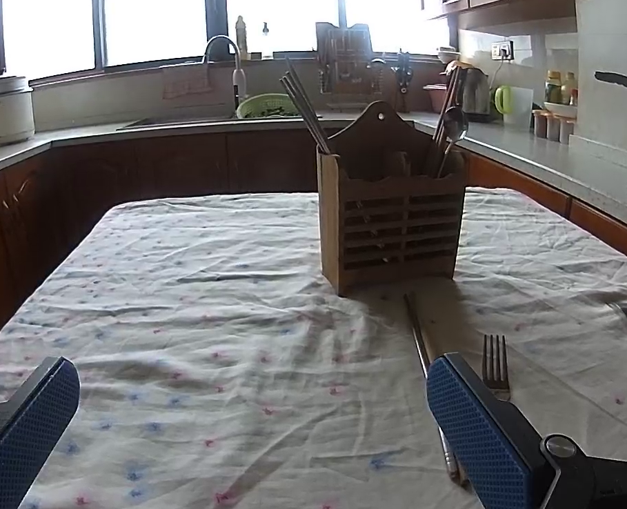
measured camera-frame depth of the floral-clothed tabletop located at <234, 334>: 14.0in
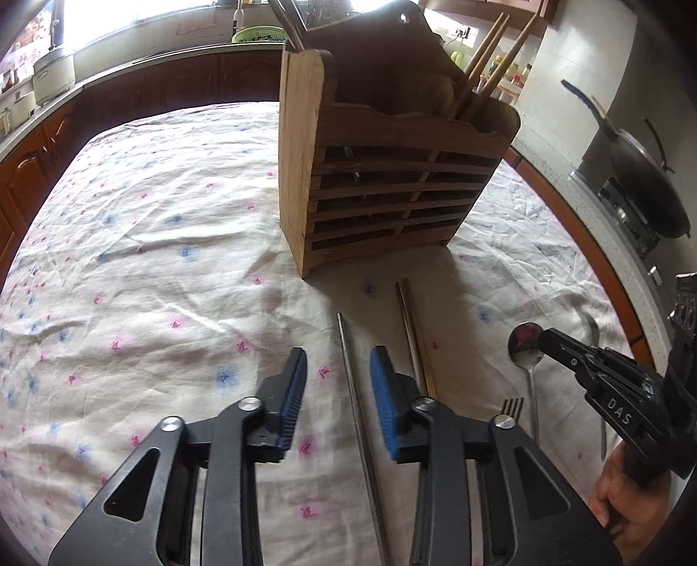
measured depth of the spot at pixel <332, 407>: 5.3in
